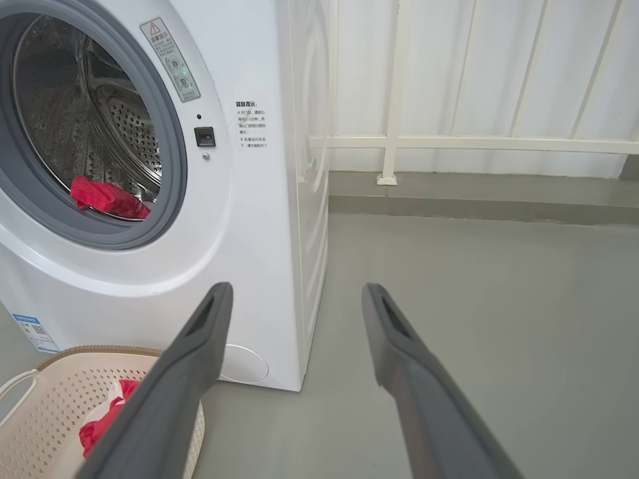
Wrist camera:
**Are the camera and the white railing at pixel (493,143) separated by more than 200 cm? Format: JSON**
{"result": false}

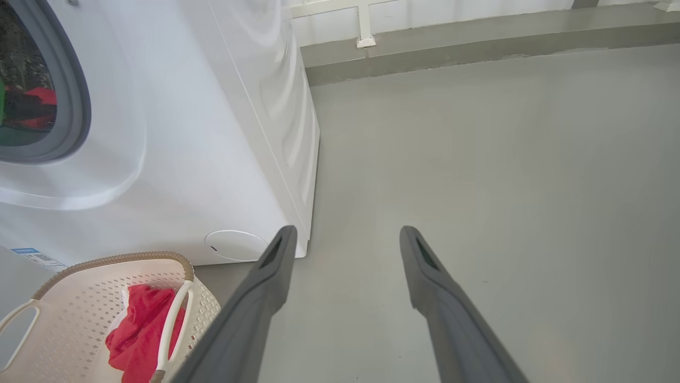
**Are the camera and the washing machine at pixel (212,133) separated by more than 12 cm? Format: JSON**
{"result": true}

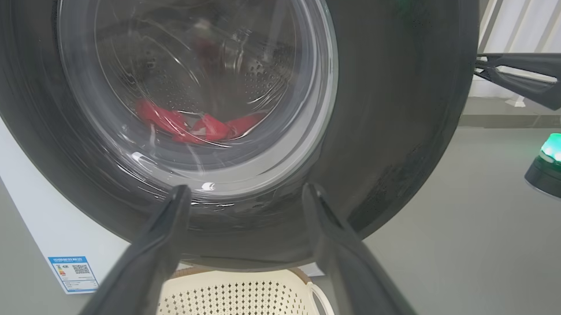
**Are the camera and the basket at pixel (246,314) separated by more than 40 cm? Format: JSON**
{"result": true}

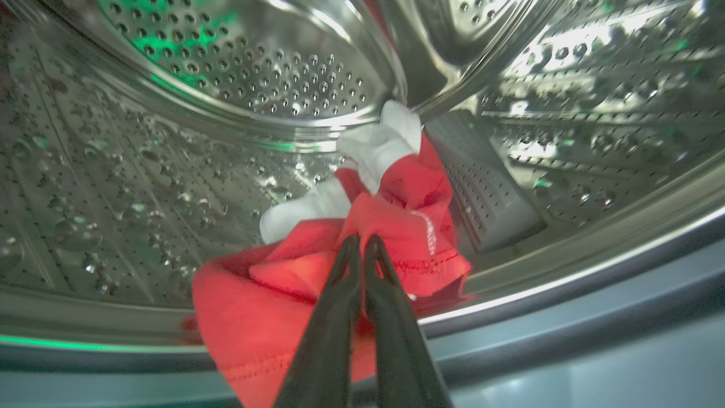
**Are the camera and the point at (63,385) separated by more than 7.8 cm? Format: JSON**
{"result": true}

